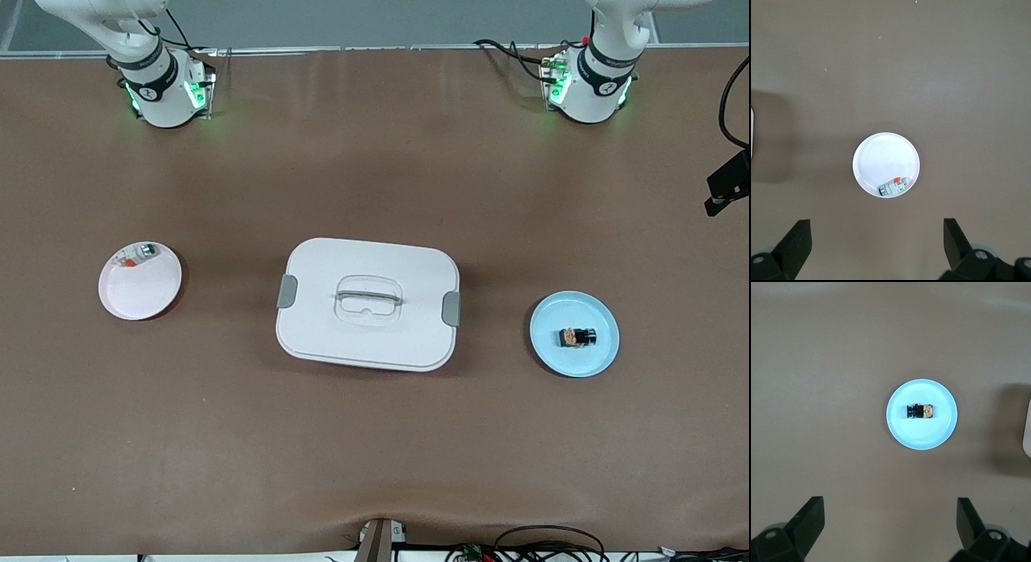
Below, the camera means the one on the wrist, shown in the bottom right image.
Along the gripper's pointing direction, the switch at (x=920, y=411) lies ahead of the fingertips by 43cm.
In the camera picture, the vertical way to aim at the switch at (x=920, y=411) is up.
Measured left/right from the fingertips, the switch at (x=920, y=411) sits 5cm to the right.
